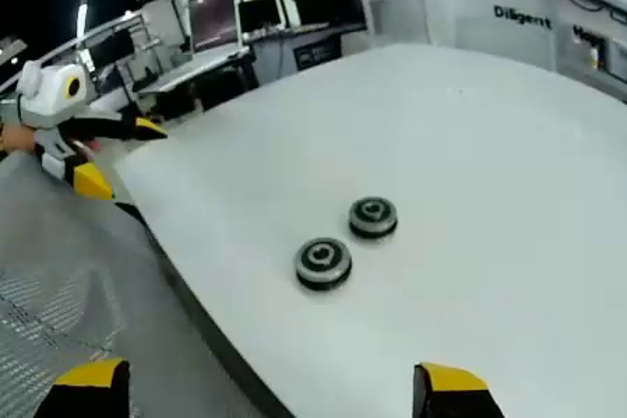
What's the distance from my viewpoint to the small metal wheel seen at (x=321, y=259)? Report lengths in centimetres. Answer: 21.9 cm.
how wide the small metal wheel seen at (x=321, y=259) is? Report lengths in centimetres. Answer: 4.2 cm.
